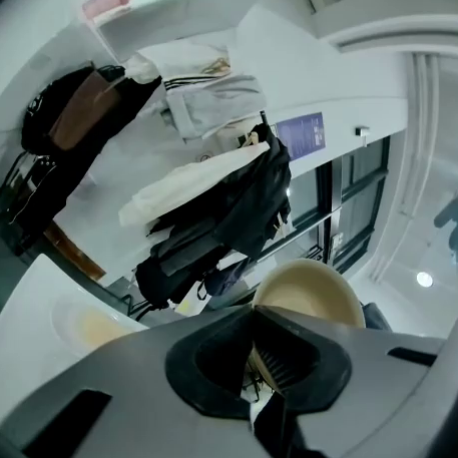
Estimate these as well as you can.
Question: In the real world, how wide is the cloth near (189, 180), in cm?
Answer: 11.0 centimeters

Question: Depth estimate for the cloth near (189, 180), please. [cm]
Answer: 48.5 centimeters

